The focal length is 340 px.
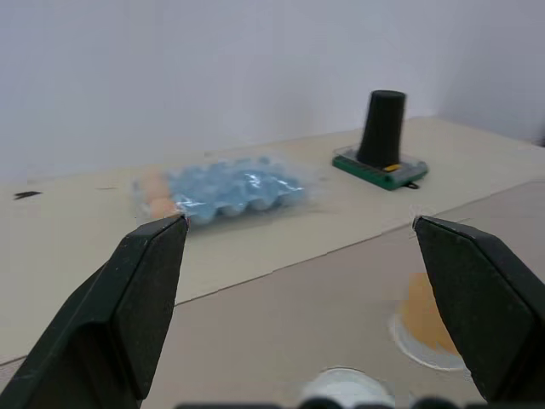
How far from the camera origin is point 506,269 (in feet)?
0.22

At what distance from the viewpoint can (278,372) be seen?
265 mm

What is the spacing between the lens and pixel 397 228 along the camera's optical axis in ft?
1.49

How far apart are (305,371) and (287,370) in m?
0.01

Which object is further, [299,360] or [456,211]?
[456,211]

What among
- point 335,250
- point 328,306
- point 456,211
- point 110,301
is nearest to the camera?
point 110,301

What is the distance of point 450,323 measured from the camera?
83 millimetres

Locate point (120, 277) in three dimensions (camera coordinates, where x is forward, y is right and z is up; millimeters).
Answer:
(65, -30, -14)

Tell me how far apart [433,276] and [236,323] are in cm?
24.7

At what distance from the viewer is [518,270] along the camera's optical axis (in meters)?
0.07

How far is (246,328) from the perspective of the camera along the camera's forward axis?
0.30 metres

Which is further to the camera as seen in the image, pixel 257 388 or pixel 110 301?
pixel 257 388

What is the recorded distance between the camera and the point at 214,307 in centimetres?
32.8

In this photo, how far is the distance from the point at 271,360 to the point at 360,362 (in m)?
0.07

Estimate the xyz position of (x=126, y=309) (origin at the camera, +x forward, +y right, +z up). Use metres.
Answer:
(0.062, -0.027, -0.019)

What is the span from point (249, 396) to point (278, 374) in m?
0.03

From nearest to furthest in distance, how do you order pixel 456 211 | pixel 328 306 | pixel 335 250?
1. pixel 328 306
2. pixel 335 250
3. pixel 456 211

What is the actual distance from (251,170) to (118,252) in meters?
0.43

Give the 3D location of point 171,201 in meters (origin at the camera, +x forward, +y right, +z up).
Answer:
(0.423, -0.127, 0.006)

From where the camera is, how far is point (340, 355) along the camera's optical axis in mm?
279

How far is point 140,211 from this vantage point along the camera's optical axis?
442 mm
